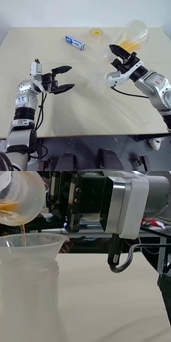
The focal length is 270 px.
1. Give me the direct distance from the spot at (88, 185) to the spot at (132, 192). Report lengths in centimeters. Leave out the unit.
3.8
2. Could you tell me how far apart the spot at (136, 206) and the spot at (65, 215) really are? Report lengths in centimeters. Leave out the unit.
6.5
3. What is the distance between the camera and the spot at (135, 222)? Report lengths in centimeters. Leave out the unit.
23.8
4. How far is the spot at (109, 214) from where the picture was taken? Report lengths in centimeters. Leave out the unit.
23.2
5. At what distance from the camera does the spot at (136, 206) appear? Report lengths in centimeters. Leave out the unit.
23.2
6. Between the spot at (109, 214) and the spot at (25, 198), how far is it? Report lengths in centimeters. Leave out the unit.
8.0
7. How far away from the viewer does the spot at (132, 192) sit? Report lengths in centimeters. Leave out the unit.
22.7
